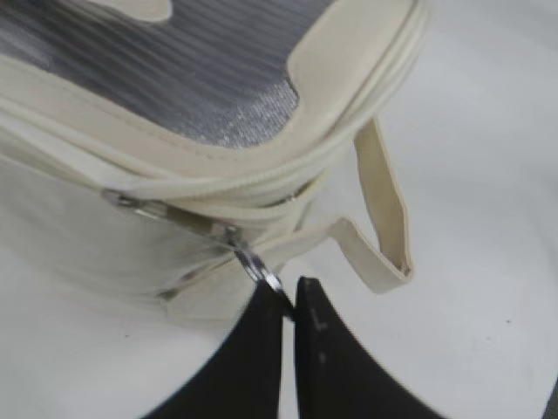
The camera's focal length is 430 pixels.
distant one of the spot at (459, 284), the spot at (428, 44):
the spot at (428, 44)
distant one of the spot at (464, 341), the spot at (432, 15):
the spot at (432, 15)
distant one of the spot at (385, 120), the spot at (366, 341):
the spot at (385, 120)
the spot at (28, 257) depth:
224 millimeters
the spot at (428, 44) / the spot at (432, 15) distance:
42 millimeters
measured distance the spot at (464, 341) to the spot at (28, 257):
241 millimeters
